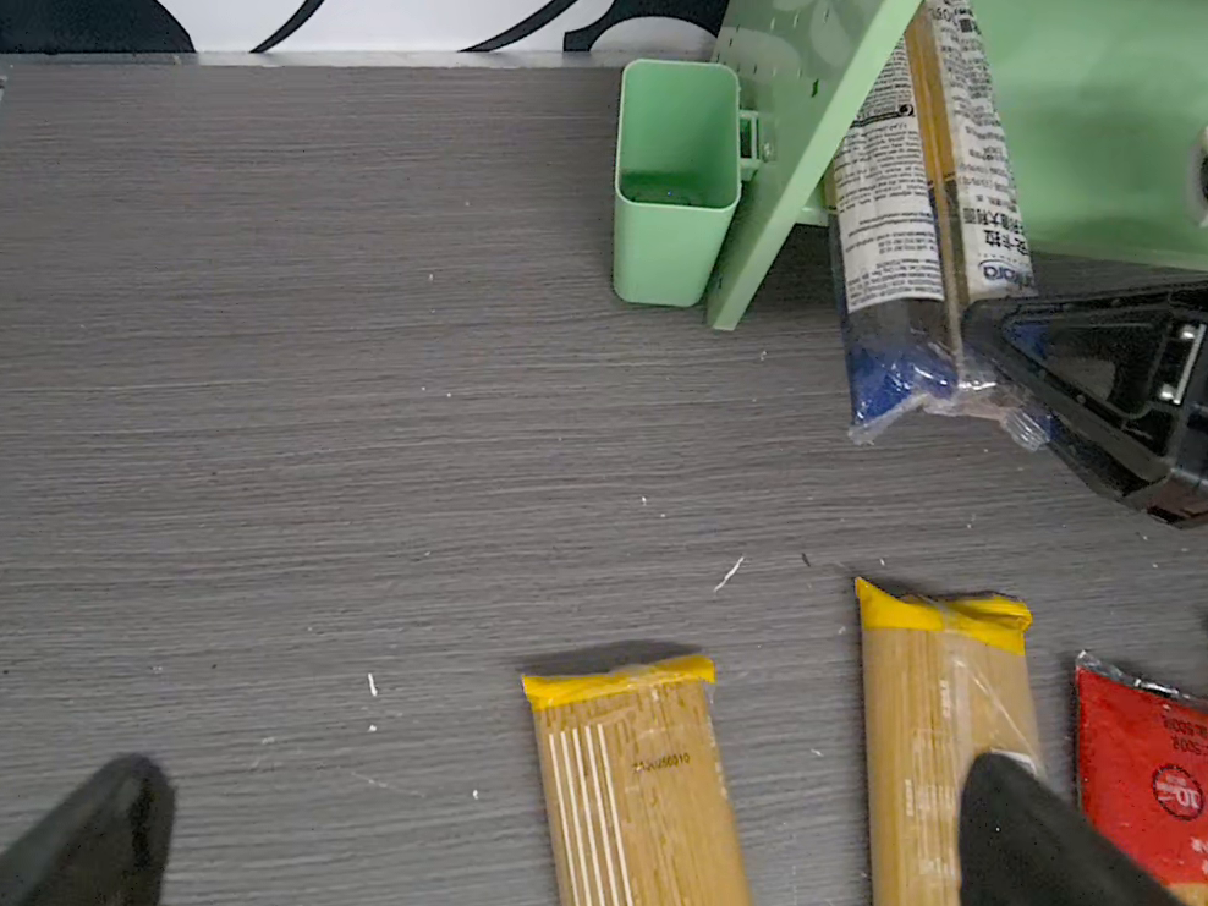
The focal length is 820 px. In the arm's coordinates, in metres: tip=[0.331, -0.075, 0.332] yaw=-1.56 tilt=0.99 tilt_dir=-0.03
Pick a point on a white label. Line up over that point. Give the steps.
White label: at (877, 170)
Going straight down, the gripper lands at: (506, 839)
Offset right in the picture ≈ 0.159 m
Offset up in the picture ≈ 0.239 m
Picture right, in the arm's axes = (cos(yaw), sin(yaw)) = (cos(-1.56), sin(-1.56)) = (0.011, -1.000)
Picture up, in the arm's axes = (-sin(yaw), cos(yaw)) = (1.000, 0.011)
Move = offset right · picture right + offset up · picture up = 0.159 · (0.011, -1.000) + 0.239 · (1.000, 0.011) = (0.241, -0.156) m
Goal = tip + move = (0.331, -0.075) + (0.241, -0.156) = (0.572, -0.231) m
Length of the move = √(0.241² + (-0.156)²) = 0.287 m
Lined up before moving (within 0.02 m)? 0.287 ≥ 0.02, so no
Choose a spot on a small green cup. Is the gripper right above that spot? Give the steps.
Small green cup: at (681, 99)
Going straight down, the gripper lands at: (506, 839)
Offset right in the picture ≈ 0.092 m
Offset up in the picture ≈ 0.337 m
Picture right, in the arm's axes = (cos(yaw), sin(yaw)) = (cos(-1.56), sin(-1.56)) = (0.011, -1.000)
Picture up, in the arm's axes = (-sin(yaw), cos(yaw)) = (1.000, 0.011)
Move = offset right · picture right + offset up · picture up = 0.092 · (0.011, -1.000) + 0.337 · (1.000, 0.011) = (0.338, -0.088) m
Goal = tip + move = (0.331, -0.075) + (0.338, -0.088) = (0.669, -0.163) m
Length of the move = √(0.338² + (-0.088)²) = 0.349 m
Lined up (within 0.02 m)? 0.349 ≥ 0.02, so no
